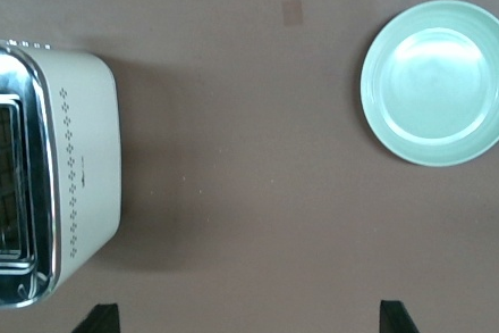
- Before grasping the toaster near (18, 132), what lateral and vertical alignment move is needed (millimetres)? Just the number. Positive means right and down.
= -219, -55
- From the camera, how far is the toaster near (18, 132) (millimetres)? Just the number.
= 381
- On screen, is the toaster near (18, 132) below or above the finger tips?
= above
